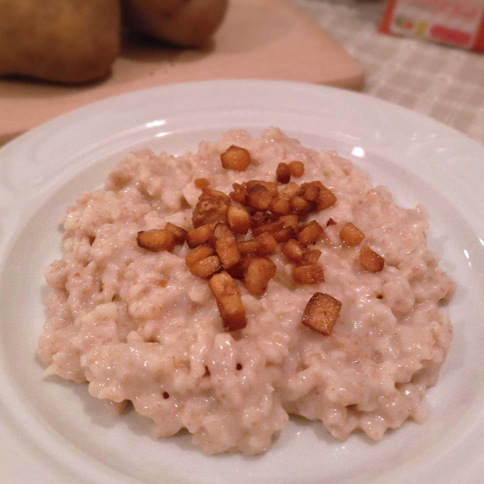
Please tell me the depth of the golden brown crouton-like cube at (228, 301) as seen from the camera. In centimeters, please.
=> About 23.2 cm
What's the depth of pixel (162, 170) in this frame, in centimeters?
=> About 29.6 cm
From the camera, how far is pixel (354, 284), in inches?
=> About 10.0 in
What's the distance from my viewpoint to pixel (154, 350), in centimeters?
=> About 23.0 cm
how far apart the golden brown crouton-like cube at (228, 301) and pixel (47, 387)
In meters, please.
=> About 0.068 m
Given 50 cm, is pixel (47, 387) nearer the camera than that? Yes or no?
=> Yes
